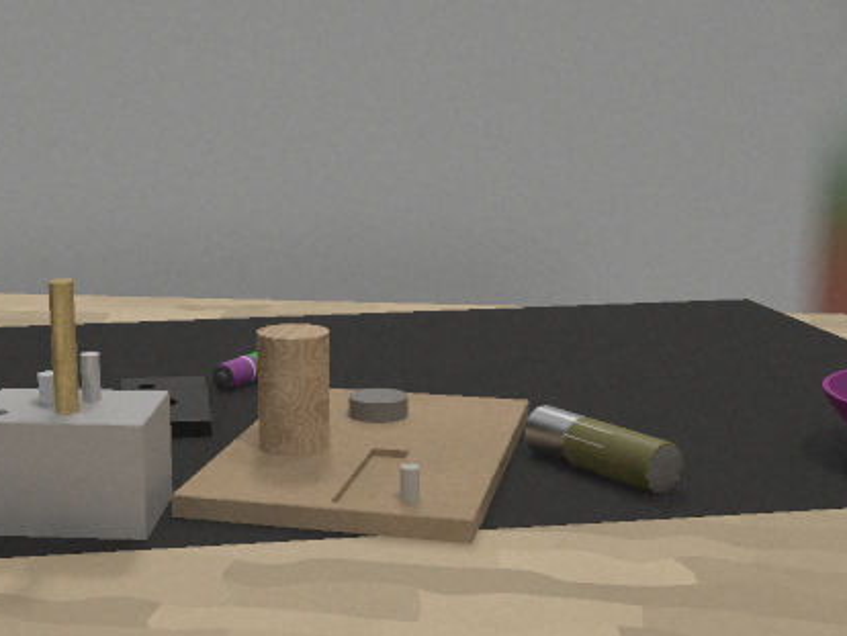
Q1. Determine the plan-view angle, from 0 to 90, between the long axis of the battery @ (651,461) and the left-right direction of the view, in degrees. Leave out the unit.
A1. 51

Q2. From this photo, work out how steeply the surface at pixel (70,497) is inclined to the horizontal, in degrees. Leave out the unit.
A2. 90

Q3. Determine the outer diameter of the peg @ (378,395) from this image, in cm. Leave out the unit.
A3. 2.7

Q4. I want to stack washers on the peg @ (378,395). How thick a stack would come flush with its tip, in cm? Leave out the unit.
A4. 0.9

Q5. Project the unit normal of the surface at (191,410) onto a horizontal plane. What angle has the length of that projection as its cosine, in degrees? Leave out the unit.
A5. 89

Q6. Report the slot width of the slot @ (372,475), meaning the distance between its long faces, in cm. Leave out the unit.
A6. 1.6

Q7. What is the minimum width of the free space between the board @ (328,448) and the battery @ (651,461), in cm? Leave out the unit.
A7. 0.5

